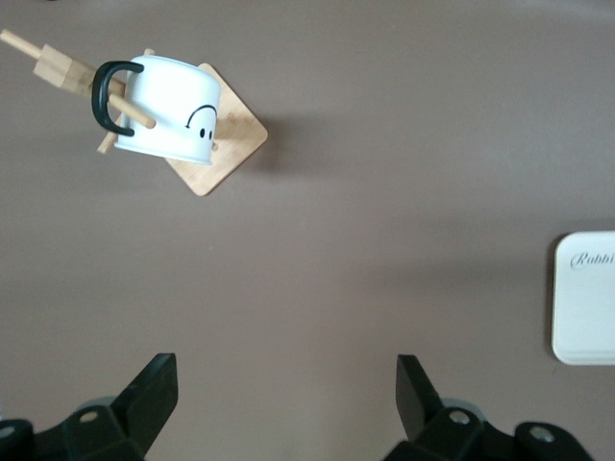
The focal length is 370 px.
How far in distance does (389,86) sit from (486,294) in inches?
14.89

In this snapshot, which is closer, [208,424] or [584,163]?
[584,163]

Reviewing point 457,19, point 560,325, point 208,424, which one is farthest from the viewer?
point 208,424

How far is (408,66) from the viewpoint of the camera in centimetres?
58.9

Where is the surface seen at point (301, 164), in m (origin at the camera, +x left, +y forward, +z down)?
(0.016, 0.621, -0.116)

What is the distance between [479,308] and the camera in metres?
0.63

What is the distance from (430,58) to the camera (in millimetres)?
585

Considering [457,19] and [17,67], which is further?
[17,67]

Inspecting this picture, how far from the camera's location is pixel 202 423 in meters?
0.69

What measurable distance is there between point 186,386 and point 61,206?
1.306ft

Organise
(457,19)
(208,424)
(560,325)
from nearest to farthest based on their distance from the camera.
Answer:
(457,19) < (560,325) < (208,424)

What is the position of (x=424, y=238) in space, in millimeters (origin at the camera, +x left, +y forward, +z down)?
(-189, 619, 7)

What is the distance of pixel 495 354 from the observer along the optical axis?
2.077 feet

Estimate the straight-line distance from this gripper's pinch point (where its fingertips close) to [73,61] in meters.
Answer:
0.30

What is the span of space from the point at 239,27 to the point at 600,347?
795 mm

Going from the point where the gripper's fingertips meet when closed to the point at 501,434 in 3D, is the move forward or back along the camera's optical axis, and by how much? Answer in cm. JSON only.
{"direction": "back", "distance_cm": 5.9}

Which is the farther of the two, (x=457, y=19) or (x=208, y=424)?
(x=208, y=424)

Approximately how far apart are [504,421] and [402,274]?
32.0 cm

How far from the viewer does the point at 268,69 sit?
23.91 inches

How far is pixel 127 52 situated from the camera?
62.3 centimetres

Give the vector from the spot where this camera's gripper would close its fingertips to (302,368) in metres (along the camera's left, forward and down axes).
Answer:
(0.005, 0.499, 0.177)

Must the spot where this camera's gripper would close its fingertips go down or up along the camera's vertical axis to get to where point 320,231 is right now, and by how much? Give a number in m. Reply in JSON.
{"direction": "up", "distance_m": 0.067}

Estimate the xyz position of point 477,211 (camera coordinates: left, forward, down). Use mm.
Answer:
(-272, 607, -37)

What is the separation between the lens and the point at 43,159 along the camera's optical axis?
25.86 inches

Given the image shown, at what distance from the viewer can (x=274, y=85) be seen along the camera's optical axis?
0.61 meters

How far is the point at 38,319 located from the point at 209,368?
338 millimetres

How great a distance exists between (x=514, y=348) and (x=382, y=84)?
494 mm
